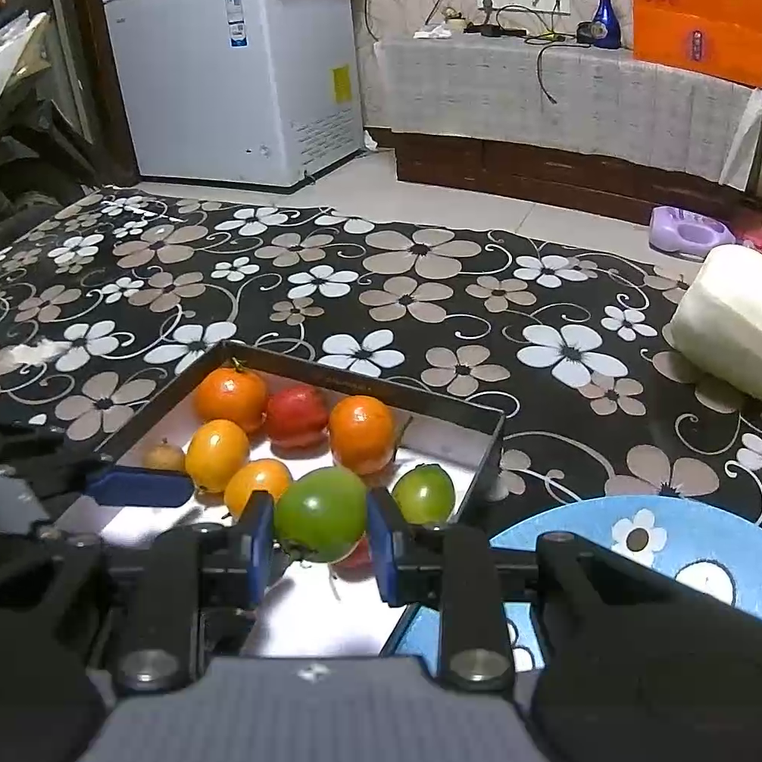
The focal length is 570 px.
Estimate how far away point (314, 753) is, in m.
0.043
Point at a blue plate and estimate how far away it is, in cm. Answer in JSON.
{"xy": [713, 551], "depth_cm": 19.6}
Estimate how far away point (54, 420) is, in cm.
36.2
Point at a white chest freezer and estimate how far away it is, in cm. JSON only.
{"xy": [232, 51], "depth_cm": 166.7}
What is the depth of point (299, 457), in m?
0.305
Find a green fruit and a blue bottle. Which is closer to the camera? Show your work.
Green fruit: at (321, 510), depth ~ 13.9 cm
Blue bottle: at (607, 35), depth ~ 138.8 cm
Compare the depths: 13.9 < 138.8
Answer: green fruit
